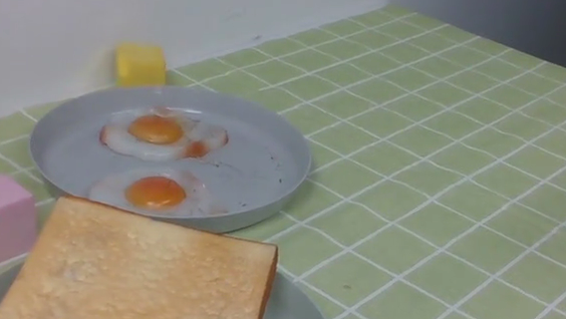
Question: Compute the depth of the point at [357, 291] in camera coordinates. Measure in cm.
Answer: Around 55.8 cm

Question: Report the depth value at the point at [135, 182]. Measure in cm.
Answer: Around 62.4 cm

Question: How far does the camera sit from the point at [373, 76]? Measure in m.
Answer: Around 0.906 m

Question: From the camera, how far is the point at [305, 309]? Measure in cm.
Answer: Around 49.9 cm

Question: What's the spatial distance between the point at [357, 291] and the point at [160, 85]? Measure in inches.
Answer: Around 10.8 in

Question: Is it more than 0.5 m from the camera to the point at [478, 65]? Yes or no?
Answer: Yes

